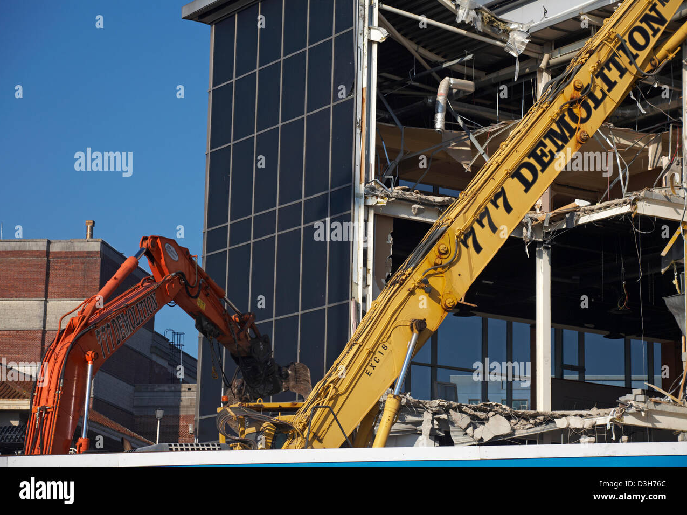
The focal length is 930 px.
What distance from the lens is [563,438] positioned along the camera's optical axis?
21.2 metres

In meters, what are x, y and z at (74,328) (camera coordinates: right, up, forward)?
(-4.33, -1.14, 15.02)

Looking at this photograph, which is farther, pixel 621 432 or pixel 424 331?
pixel 621 432

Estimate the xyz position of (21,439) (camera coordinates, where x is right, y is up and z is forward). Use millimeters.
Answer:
(-11831, -6677, 34209)

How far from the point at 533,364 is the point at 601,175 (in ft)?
24.8

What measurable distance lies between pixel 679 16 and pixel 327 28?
347 inches

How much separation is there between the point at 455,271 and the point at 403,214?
7.71m

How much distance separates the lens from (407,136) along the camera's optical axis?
27236 mm

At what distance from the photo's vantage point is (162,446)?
39.7 feet

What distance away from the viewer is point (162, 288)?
16.6 m

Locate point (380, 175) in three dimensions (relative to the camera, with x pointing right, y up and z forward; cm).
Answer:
(110, 241, 2753)

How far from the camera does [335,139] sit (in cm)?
2362

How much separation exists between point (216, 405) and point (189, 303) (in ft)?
27.6

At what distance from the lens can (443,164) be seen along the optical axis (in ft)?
94.4

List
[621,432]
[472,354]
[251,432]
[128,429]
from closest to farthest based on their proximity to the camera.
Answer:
[251,432] < [621,432] < [472,354] < [128,429]

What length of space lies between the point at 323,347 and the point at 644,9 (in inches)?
407

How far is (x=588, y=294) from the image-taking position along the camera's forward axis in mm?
33008

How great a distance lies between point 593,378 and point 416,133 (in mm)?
11998

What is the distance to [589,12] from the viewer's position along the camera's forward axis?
24.6 metres

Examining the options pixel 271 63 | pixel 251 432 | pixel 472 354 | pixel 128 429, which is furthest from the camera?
pixel 128 429

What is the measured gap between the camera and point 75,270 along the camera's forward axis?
58.2 m

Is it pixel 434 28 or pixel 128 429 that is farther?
pixel 128 429
